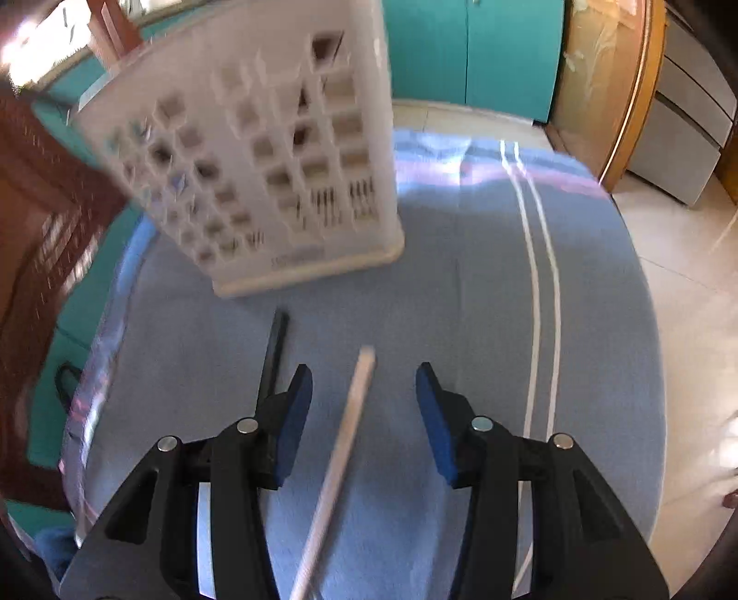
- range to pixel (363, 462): 113 mm
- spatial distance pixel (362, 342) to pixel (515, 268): 93 mm
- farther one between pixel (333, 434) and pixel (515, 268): pixel (515, 268)
